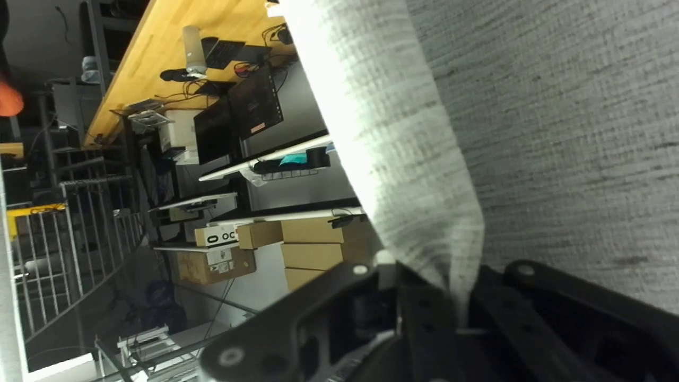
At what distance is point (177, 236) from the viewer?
461.2 centimetres

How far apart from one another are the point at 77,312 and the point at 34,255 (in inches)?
28.69

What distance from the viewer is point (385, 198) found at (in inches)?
4.98

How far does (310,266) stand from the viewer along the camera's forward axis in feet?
6.741

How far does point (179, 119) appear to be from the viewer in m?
3.236

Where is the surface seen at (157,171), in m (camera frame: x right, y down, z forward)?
(-2.047, -0.228, 4.343)

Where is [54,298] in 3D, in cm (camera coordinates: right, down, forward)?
(-300.9, 112.5, 409.2)

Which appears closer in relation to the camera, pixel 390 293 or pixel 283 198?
pixel 390 293

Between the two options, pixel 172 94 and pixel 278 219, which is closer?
pixel 278 219

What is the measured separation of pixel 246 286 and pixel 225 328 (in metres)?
0.660

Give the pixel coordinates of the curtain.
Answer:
(392, 138)

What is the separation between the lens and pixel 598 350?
0.333ft

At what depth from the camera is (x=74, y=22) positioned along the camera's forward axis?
3255 mm

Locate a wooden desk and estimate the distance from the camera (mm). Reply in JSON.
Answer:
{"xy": [228, 22], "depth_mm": 1924}

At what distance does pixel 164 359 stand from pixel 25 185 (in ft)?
8.116

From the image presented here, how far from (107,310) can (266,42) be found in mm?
3705

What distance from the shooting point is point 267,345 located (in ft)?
0.291

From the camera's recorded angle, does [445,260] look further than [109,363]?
No

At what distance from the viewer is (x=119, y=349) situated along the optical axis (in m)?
3.250
